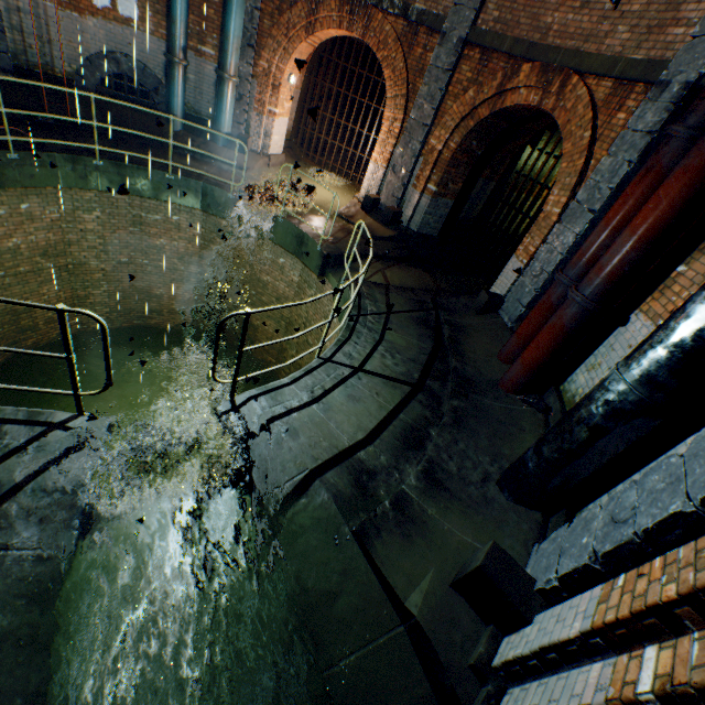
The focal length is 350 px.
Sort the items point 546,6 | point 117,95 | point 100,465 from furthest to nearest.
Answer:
point 117,95
point 546,6
point 100,465

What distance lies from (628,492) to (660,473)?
0.28 m

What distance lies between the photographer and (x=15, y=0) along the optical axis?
7855mm

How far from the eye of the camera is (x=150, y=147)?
9.43 meters

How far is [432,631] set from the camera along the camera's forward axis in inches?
107

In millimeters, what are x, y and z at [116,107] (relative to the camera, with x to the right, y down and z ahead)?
(-6509, -6752, 9711)

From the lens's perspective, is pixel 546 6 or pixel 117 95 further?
pixel 117 95

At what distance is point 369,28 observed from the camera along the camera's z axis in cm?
909

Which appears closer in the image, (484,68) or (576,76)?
(576,76)

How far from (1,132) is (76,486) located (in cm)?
851

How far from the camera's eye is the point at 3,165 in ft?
22.2

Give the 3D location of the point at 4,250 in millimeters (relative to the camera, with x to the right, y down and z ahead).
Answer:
(-7641, -2240, 7750)

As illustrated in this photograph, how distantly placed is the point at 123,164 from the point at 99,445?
25.0 feet

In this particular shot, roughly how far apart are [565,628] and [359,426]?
2.68 meters

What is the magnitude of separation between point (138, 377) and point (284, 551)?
39.2 ft

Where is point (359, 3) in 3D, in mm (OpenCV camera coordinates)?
(181, -8801, 8898)

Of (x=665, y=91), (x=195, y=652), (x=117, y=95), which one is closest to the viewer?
(x=195, y=652)

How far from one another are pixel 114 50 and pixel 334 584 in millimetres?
13120

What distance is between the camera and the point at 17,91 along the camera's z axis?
8.37 metres

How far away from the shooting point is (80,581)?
8.64ft

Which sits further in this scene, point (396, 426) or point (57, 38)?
point (57, 38)

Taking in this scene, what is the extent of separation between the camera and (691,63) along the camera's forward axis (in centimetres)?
482

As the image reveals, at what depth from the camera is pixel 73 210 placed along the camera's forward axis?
8.37 metres
